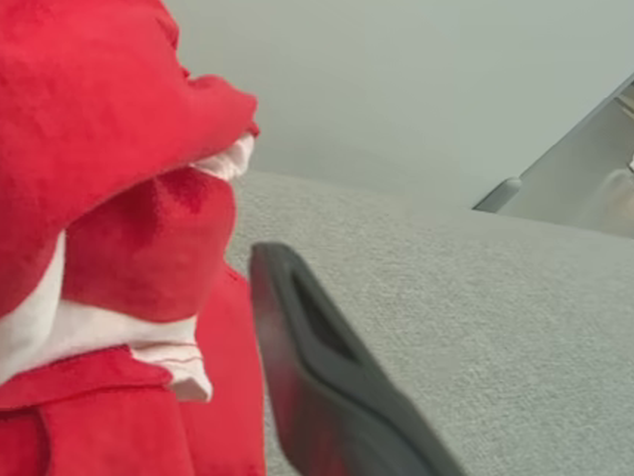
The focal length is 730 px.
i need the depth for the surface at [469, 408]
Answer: about 36.9 centimetres
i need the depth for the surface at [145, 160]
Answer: about 12.3 centimetres
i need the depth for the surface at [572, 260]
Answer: about 62.9 centimetres
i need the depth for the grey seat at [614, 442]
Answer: about 43.8 centimetres
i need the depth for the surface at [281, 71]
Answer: about 76.3 centimetres
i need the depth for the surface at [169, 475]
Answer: about 14.1 centimetres
